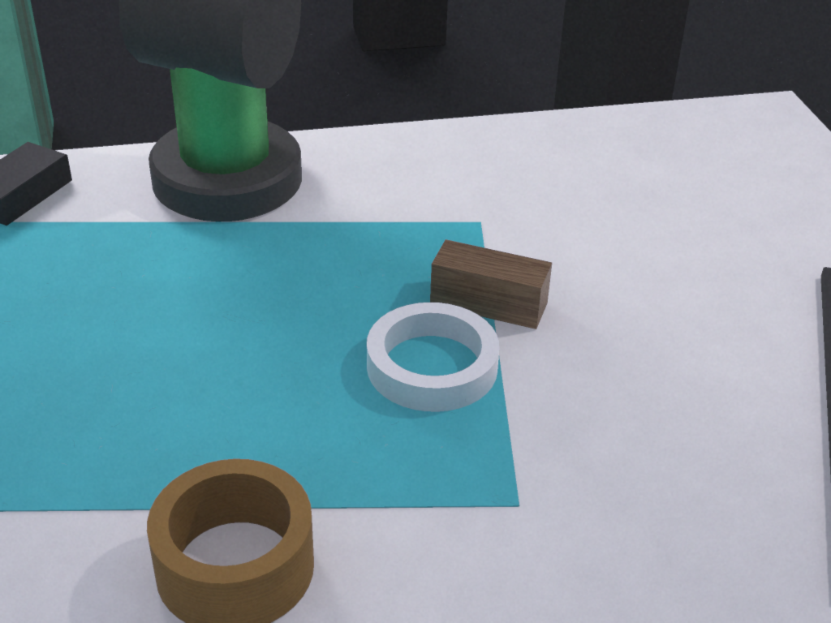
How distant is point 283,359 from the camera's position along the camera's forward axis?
36.34 inches

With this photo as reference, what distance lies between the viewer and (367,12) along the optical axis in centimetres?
297.2

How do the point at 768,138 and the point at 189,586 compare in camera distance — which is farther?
the point at 768,138

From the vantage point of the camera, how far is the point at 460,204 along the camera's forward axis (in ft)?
3.629

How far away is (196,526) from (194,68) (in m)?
0.422

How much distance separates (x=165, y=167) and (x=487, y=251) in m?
0.320

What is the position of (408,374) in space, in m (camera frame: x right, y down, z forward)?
(-0.005, 0.047, 0.877)

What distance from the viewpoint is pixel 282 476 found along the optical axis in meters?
0.760

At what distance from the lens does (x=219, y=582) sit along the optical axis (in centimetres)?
69.2

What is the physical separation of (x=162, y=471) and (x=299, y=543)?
0.512 feet

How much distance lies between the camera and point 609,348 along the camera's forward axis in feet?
3.100

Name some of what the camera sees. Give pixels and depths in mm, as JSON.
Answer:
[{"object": "block", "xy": [491, 283], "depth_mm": 947}]

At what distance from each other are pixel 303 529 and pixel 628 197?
1.775ft

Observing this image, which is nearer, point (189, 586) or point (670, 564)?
point (189, 586)

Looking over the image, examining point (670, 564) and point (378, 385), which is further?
point (378, 385)

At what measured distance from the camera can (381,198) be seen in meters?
1.111

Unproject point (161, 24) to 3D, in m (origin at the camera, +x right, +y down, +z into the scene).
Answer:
(-0.213, -0.240, 0.978)

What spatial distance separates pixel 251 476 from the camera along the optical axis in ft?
2.497
